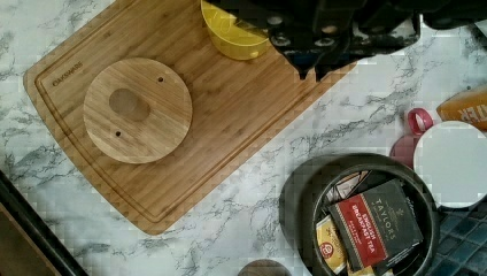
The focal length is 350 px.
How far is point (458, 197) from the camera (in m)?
0.469
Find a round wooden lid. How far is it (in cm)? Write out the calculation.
Pixel: (138, 108)
Opposite edges: (84, 110), (191, 110)
Size in pixels = 191 - 84 = 107 px
Physical size: about 14.0 cm
Depth = focal length * physical size / size in pixels = 350 * 14.0 / 107 = 45.8 cm
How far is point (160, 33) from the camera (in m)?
0.509
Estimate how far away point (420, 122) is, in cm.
50.4
